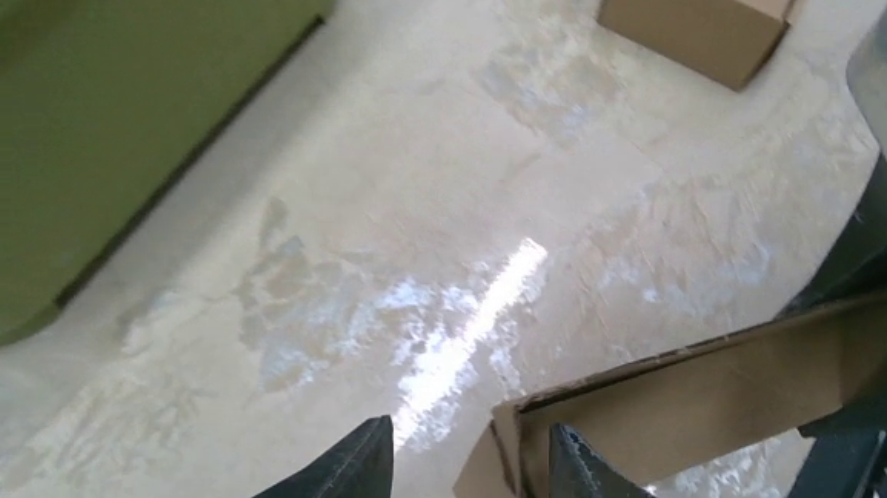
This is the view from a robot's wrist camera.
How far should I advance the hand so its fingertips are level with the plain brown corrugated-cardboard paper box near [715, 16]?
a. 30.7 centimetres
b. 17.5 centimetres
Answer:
a. 30.7 centimetres
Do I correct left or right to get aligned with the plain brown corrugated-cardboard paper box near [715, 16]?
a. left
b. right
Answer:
b. right
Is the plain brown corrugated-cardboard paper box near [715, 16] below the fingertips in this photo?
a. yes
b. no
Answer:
b. no
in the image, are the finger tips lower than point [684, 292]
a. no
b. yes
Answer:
b. yes
